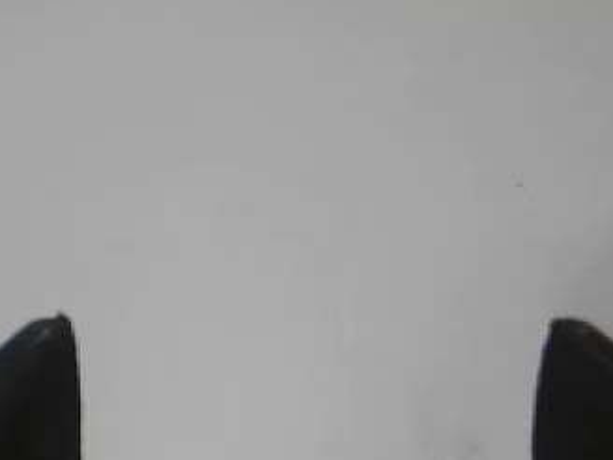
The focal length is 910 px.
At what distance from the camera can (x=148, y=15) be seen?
0.47 metres

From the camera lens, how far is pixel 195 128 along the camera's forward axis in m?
0.43

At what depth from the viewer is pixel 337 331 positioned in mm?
373

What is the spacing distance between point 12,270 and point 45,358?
0.30 metres

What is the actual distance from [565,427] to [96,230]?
12.36 inches

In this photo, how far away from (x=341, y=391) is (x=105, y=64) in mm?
207

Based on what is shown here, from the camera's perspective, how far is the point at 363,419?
35.4 centimetres

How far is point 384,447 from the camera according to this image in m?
0.35

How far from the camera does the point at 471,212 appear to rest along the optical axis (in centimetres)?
40.5

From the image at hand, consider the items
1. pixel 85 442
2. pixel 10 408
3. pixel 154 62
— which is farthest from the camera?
pixel 154 62

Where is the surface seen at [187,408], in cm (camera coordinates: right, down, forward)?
(-4.5, 6.7, 35.7)

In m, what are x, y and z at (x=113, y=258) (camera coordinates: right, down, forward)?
(-0.083, 0.012, 0.392)

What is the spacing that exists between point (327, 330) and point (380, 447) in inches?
2.00

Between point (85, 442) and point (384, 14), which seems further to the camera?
point (384, 14)

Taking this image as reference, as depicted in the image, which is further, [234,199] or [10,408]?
[234,199]

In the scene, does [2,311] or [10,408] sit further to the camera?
[2,311]

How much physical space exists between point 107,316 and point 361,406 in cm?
10.9

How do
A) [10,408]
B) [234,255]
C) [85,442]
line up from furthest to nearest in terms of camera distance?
[234,255] > [85,442] > [10,408]

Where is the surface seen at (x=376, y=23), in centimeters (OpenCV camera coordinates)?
(3.6, -10.7, 46.8)

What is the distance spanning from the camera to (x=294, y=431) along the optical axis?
351 millimetres

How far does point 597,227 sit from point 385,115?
0.11 meters

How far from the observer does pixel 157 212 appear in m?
0.41

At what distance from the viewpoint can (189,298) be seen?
1.252 feet
